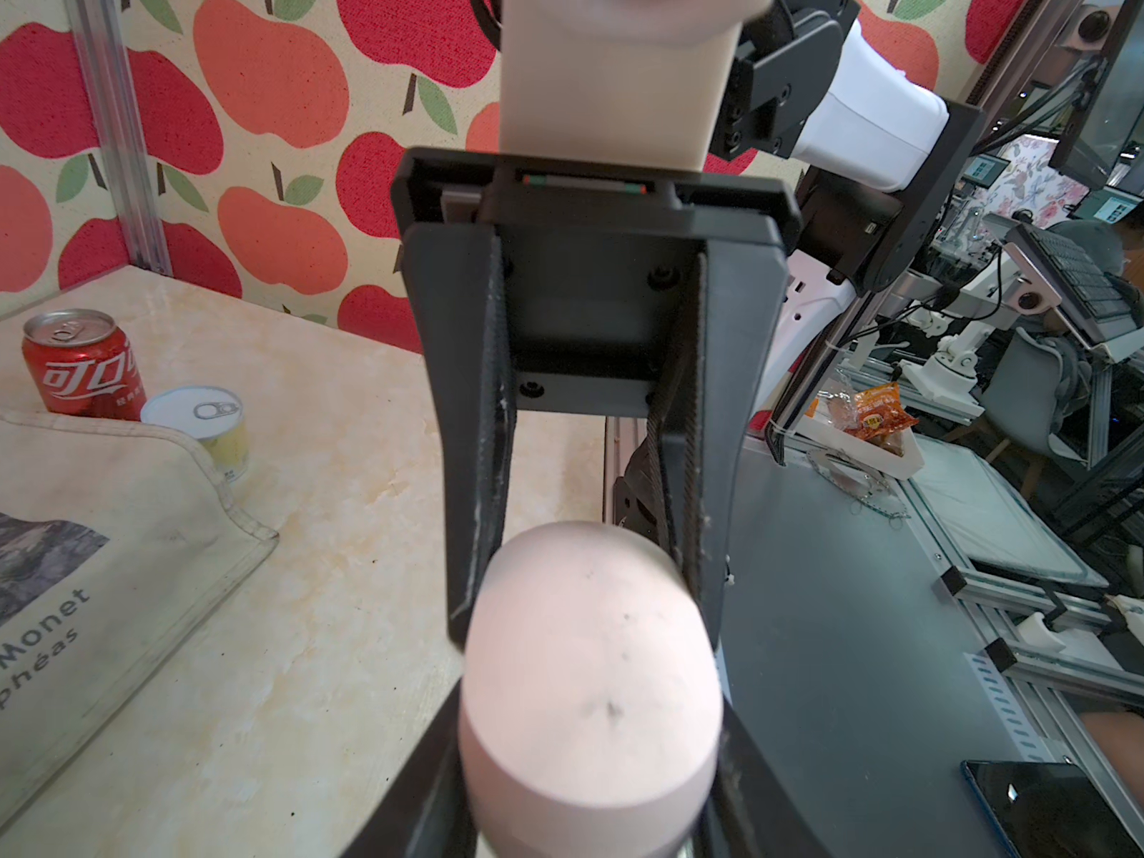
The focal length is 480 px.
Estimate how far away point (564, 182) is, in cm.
10.5
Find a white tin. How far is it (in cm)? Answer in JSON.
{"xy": [202, 422], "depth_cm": 43.5}
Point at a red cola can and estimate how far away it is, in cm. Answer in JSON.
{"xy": [80, 365], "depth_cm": 39.4}
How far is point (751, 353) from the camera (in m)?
0.094
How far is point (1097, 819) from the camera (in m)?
0.454
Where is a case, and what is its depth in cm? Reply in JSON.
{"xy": [590, 670], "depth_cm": 6.7}
